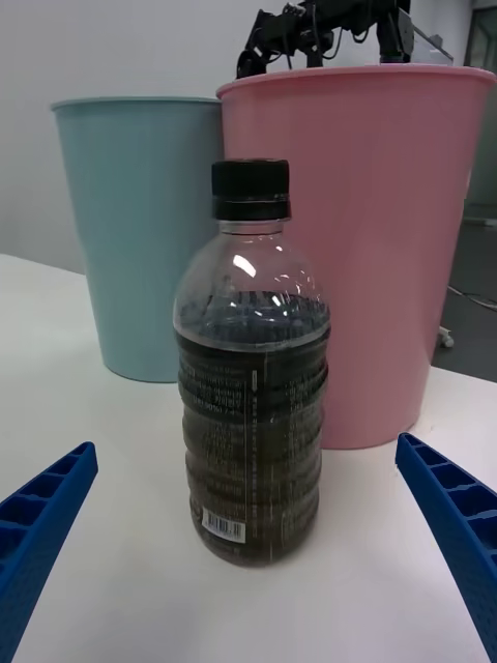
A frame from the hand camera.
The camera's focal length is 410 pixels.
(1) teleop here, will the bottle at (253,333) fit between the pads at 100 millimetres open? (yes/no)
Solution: yes
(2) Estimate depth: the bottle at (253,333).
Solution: approximately 149 millimetres
